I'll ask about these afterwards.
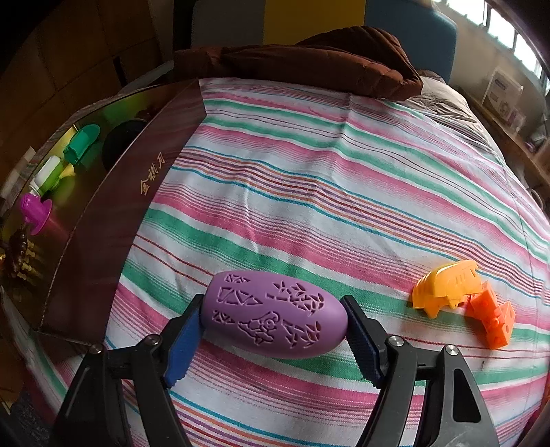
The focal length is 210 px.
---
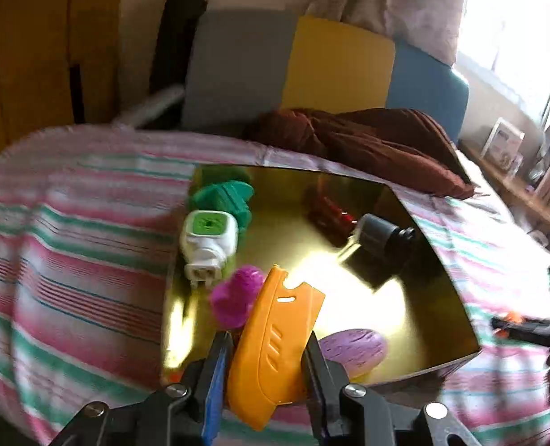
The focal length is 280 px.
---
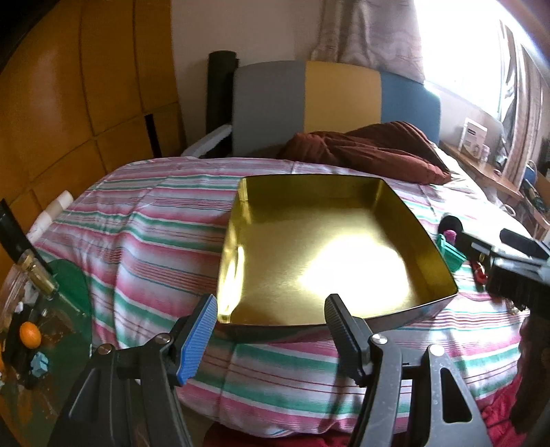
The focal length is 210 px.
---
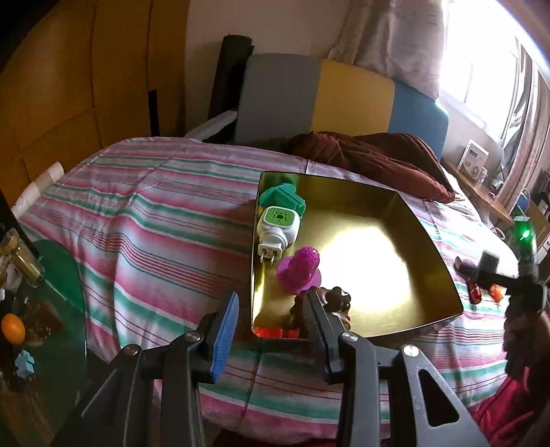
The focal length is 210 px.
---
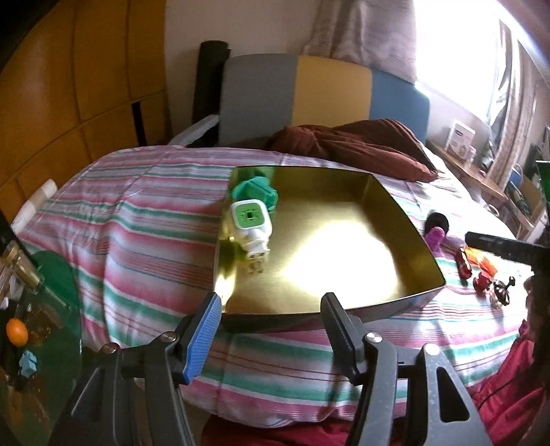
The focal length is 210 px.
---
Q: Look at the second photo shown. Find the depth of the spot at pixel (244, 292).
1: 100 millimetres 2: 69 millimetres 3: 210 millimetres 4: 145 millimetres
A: 3: 210 millimetres
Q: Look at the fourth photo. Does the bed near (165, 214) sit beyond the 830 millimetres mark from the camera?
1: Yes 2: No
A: 2: No
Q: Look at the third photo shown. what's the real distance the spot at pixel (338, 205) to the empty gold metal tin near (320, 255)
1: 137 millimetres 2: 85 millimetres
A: 1: 137 millimetres
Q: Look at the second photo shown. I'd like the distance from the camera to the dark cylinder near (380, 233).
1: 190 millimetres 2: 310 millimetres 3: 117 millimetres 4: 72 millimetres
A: 2: 310 millimetres
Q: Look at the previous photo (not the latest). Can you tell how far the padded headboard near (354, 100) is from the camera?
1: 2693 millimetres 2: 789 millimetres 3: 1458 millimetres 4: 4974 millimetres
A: 2: 789 millimetres
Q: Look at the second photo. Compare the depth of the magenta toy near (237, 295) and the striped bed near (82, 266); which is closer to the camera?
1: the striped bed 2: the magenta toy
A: 2: the magenta toy
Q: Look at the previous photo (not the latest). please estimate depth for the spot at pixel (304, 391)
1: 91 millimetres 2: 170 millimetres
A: 2: 170 millimetres
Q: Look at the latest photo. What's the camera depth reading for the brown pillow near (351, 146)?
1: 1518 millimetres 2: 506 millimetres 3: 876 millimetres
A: 2: 506 millimetres
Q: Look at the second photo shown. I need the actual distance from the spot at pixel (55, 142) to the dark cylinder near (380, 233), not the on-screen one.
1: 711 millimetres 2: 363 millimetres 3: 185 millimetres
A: 1: 711 millimetres
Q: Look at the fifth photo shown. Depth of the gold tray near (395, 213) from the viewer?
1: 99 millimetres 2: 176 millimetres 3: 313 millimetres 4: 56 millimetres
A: 3: 313 millimetres
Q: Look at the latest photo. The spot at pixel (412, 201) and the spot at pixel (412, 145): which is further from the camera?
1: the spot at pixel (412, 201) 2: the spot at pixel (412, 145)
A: 2: the spot at pixel (412, 145)
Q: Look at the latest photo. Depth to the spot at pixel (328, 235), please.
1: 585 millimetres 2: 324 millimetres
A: 2: 324 millimetres
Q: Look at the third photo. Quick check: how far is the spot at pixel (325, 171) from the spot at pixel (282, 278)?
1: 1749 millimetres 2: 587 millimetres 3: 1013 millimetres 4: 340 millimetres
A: 4: 340 millimetres
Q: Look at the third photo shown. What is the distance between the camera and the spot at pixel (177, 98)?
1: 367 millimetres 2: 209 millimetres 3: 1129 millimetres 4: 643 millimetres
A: 3: 1129 millimetres
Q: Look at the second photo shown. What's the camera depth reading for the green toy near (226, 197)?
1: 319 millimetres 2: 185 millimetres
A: 1: 319 millimetres
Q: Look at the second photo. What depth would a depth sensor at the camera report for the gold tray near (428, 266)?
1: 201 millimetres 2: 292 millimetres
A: 2: 292 millimetres
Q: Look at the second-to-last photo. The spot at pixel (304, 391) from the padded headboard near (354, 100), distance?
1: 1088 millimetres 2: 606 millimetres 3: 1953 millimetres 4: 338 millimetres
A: 1: 1088 millimetres
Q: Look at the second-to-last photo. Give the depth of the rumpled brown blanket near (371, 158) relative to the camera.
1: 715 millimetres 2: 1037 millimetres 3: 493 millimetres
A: 3: 493 millimetres
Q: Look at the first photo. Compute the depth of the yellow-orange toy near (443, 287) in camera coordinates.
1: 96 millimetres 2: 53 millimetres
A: 1: 96 millimetres
